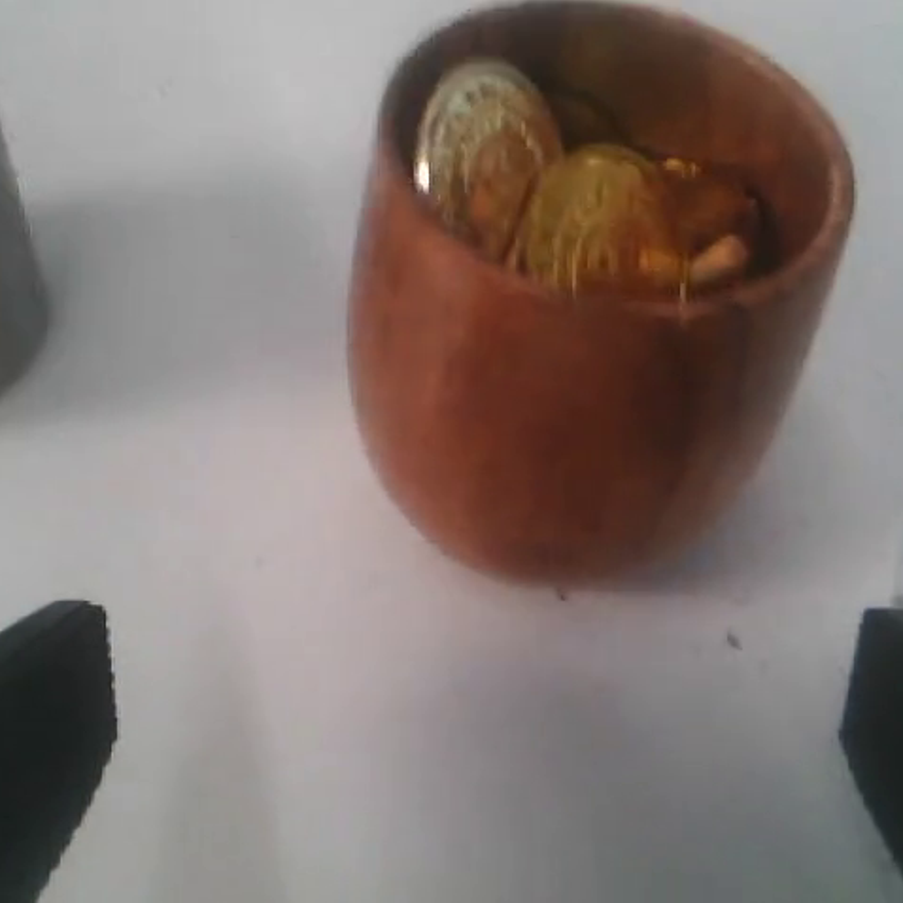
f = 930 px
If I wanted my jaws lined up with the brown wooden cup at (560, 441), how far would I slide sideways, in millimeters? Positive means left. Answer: -11
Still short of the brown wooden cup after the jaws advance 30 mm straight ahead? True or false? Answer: false
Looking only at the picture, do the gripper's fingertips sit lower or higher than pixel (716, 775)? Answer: higher
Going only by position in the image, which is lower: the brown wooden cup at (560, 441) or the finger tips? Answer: the finger tips
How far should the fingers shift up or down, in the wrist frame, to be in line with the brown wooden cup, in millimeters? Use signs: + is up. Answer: 25
